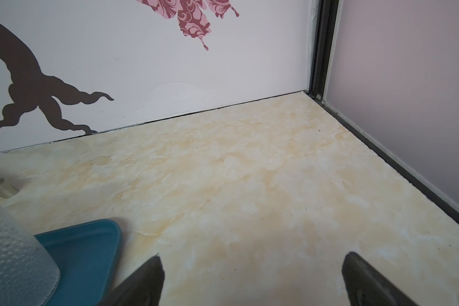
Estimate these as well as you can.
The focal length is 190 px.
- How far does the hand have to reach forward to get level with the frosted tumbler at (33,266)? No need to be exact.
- The approach-axis offset between the TCP and the frosted tumbler at (33,266) is 4 cm.
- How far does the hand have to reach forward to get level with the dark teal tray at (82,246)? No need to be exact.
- The approach-axis offset between the TCP and the dark teal tray at (82,246) is 8 cm.
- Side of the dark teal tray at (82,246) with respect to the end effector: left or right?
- With respect to the fingers, the dark teal tray at (82,246) is located on the left.
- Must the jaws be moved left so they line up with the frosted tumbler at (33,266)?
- yep
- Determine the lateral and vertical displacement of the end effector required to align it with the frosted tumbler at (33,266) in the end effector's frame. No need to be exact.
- To center the frosted tumbler at (33,266) on the tool axis, the gripper moves 19 cm left and 6 cm down.
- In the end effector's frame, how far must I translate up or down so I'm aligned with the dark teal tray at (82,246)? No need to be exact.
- The gripper's vertical error to the dark teal tray at (82,246), expressed in its own frame, is 9 cm down.
